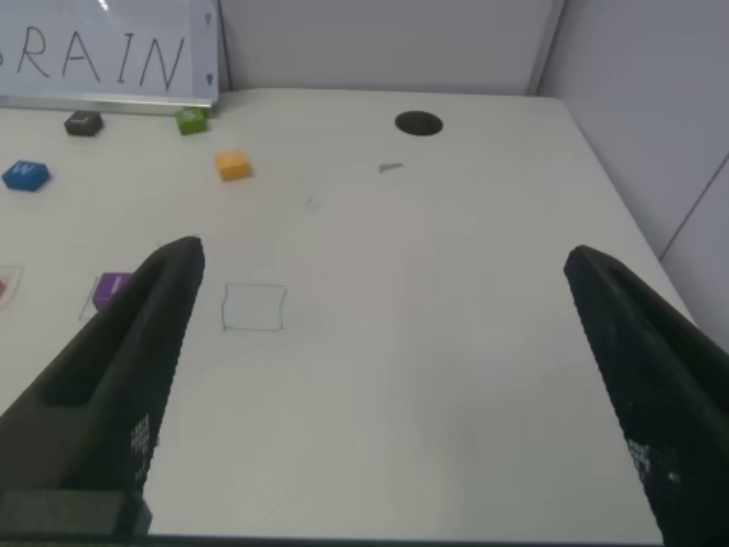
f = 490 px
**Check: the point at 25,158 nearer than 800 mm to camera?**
Yes

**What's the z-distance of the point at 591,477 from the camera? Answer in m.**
About 0.312 m

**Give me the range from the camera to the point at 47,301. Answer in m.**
About 0.384 m

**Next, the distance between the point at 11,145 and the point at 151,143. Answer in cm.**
About 15.5 cm

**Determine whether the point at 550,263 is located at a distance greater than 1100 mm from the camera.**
No

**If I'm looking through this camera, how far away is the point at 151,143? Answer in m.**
About 0.547 m

